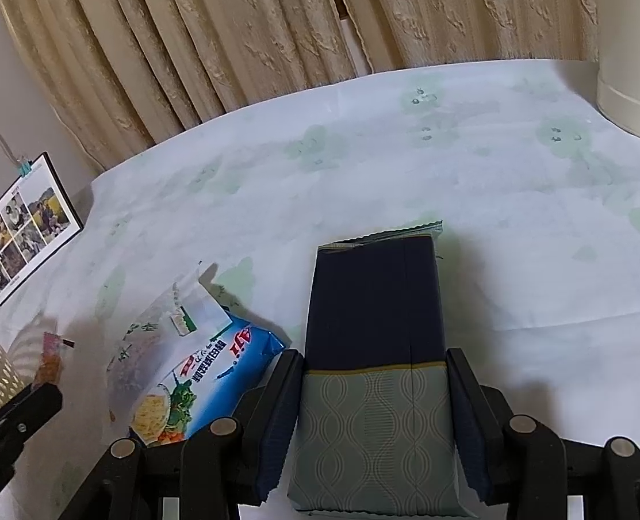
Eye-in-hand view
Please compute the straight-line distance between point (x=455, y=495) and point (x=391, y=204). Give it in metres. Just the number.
0.176
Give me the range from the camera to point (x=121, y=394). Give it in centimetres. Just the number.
16.4
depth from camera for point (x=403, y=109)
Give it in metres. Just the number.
0.308
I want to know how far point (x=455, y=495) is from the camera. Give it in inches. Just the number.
3.0
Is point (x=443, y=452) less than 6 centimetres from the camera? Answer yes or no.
No.
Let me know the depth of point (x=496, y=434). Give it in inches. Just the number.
2.7
